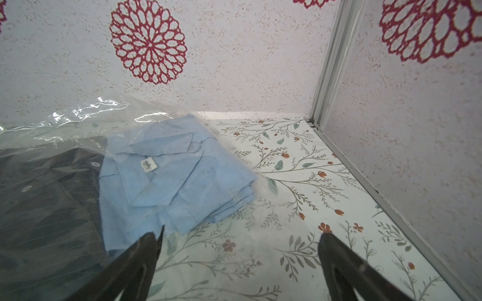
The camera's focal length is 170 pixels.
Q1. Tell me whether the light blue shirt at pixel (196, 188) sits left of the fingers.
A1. yes

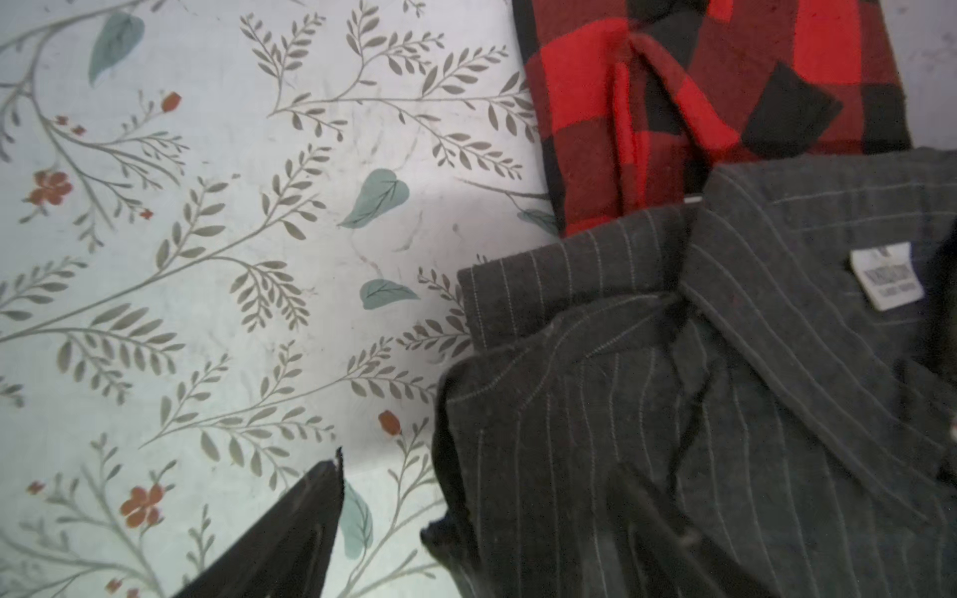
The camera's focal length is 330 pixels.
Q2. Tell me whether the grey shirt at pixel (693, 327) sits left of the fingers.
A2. no

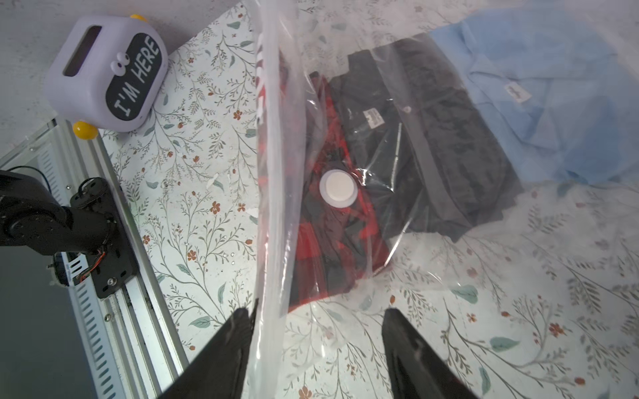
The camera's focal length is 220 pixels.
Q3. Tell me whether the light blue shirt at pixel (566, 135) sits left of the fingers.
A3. no

